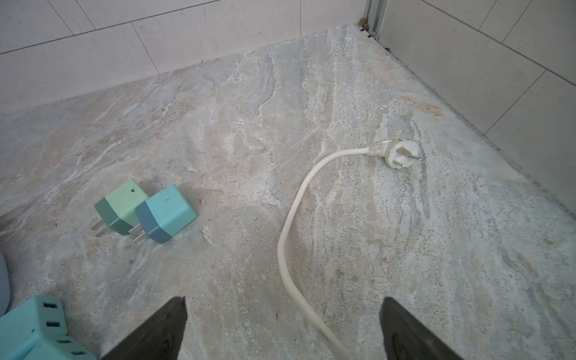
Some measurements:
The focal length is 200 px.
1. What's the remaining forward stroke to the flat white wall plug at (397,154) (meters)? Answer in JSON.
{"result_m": 0.151}
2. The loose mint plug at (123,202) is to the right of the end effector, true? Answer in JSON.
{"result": false}
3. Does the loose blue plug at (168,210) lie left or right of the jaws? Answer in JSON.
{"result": "left"}
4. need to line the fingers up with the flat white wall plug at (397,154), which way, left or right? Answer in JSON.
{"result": "right"}
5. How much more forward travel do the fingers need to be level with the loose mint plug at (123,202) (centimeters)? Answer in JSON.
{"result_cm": 12.7}
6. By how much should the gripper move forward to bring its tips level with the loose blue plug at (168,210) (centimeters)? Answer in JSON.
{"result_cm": 11.4}
